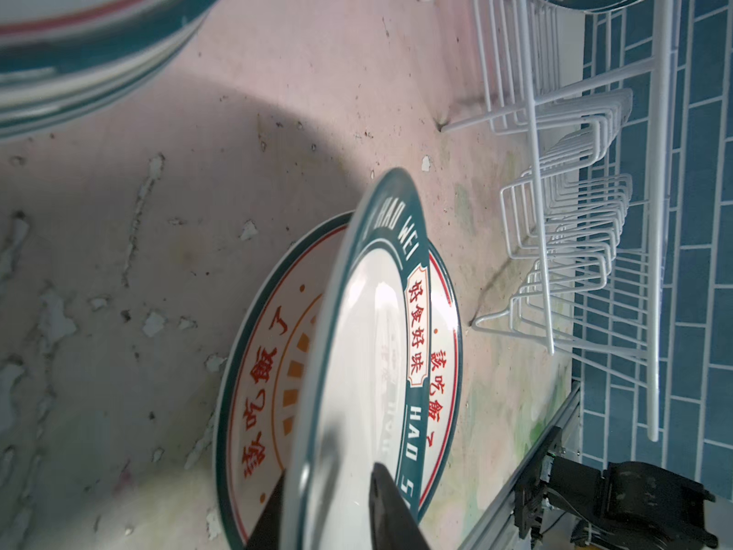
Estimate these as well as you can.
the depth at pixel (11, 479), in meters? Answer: About 0.069 m.
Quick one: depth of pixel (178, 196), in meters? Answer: About 0.104 m.
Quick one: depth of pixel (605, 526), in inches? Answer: About 14.6 in.
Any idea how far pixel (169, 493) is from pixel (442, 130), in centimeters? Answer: About 25.4 cm.
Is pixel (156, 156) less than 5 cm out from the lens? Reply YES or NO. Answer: NO.
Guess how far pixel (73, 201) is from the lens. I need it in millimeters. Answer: About 82 mm.
